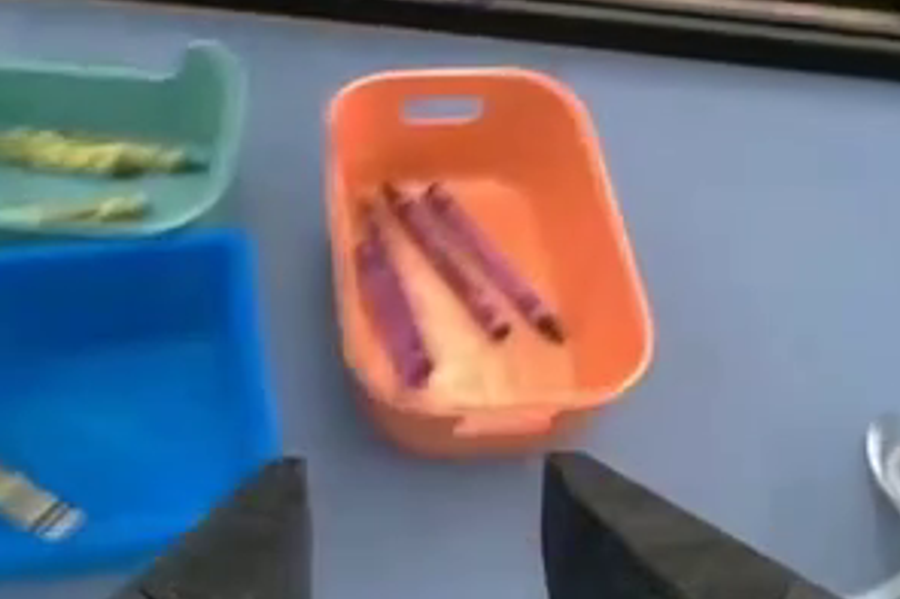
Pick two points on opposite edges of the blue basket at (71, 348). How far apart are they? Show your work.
Physical size ≈ 11.2 cm
Opposite edges: (3, 252), (32, 573)
Size in the image = √((32 − 3)² + (573 − 252)²) = 322 px
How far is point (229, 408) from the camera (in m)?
0.38
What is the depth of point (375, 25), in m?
0.51
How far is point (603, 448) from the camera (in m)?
0.38
